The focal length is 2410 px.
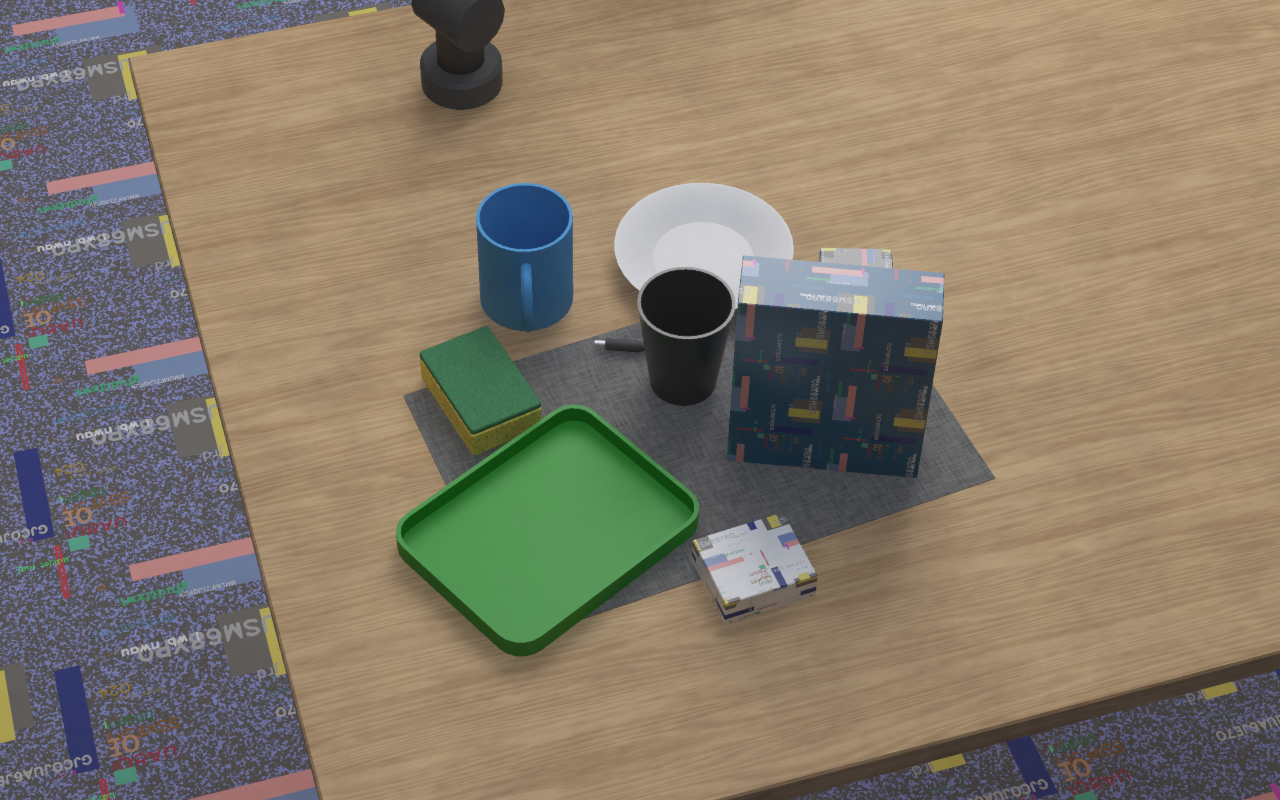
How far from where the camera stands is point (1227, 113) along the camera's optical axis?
96.13 inches

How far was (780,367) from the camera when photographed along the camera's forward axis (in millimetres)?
2033

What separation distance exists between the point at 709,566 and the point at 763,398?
0.508 feet

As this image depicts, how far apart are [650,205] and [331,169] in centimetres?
32.0

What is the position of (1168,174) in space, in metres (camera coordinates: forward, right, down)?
(2.383, 0.523, -0.223)

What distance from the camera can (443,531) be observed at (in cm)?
207.6

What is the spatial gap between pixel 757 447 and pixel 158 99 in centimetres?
75.1

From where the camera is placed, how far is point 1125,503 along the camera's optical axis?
6.933 feet

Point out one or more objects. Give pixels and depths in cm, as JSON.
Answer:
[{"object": "sponge", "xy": [480, 389], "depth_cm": 213.9}, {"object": "tray", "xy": [547, 529], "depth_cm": 207.9}]

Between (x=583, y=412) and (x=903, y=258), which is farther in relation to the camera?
(x=903, y=258)

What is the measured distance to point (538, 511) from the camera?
6.863ft

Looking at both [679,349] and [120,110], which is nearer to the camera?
[679,349]

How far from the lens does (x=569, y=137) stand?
2.403 meters

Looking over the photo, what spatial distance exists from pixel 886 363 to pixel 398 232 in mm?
546

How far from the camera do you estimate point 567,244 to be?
7.155ft

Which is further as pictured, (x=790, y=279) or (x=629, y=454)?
(x=629, y=454)

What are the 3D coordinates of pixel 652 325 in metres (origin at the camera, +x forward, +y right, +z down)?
(2.098, 0.011, -0.065)

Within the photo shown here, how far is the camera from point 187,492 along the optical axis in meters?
3.086
